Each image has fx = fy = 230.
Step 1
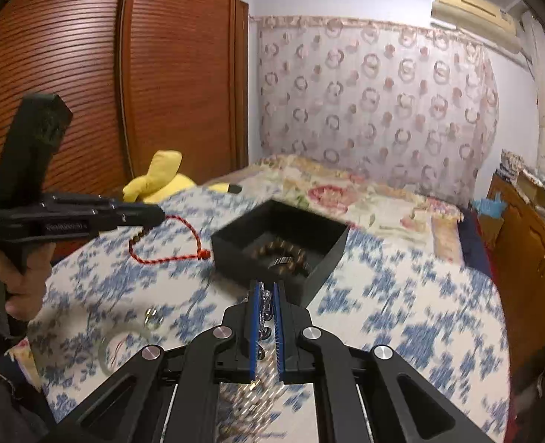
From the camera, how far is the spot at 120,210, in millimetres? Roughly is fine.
153 millimeters
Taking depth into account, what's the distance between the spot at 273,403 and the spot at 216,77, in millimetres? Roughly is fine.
1360 millimeters
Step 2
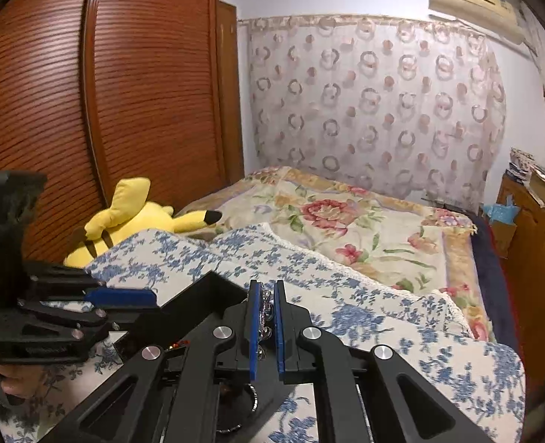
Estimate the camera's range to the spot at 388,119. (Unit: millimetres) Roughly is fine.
1535 millimeters
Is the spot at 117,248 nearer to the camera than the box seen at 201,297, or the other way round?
The box seen at 201,297
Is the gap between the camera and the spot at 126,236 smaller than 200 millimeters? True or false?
False
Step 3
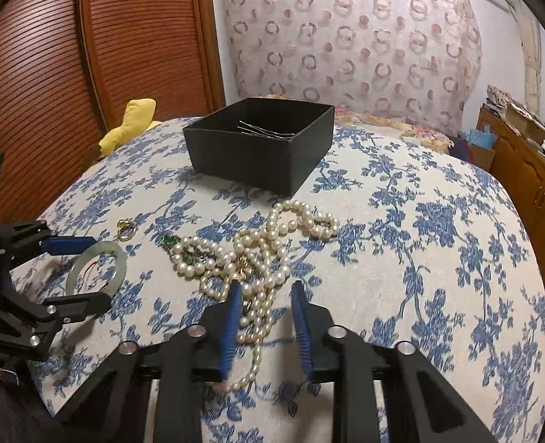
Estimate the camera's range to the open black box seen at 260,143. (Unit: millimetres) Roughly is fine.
184 millimeters
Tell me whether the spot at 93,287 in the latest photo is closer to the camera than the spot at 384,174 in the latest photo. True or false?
True
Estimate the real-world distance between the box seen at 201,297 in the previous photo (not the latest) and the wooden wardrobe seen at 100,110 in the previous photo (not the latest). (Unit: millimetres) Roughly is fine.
825 millimeters
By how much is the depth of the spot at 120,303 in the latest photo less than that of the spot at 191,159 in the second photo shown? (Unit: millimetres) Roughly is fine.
952 millimeters
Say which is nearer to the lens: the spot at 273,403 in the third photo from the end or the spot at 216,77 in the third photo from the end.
The spot at 273,403 in the third photo from the end
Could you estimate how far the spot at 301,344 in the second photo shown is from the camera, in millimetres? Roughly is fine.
74 millimeters
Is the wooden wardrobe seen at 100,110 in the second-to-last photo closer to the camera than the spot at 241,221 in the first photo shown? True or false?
False
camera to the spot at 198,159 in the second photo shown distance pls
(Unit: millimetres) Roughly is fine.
1135 millimeters
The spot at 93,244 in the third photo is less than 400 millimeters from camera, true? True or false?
True
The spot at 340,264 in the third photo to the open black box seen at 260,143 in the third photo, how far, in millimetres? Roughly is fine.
115 millimeters
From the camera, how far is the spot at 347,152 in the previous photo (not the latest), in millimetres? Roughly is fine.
1828 millimeters
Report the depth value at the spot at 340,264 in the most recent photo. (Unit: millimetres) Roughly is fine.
154 millimeters
